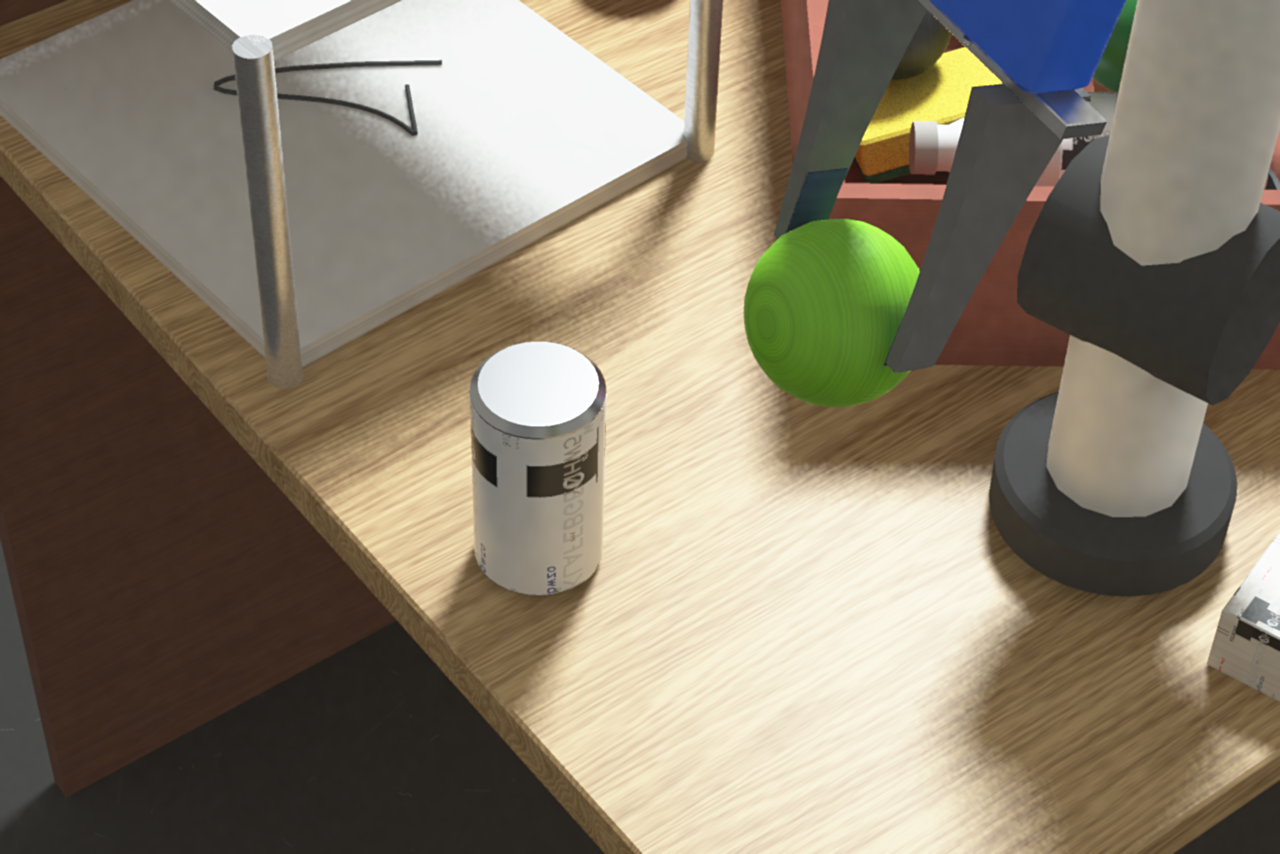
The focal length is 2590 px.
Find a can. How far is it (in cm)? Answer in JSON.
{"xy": [538, 467], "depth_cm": 124.0}
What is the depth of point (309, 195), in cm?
150.4
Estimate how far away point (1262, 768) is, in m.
1.252
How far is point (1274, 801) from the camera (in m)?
2.172
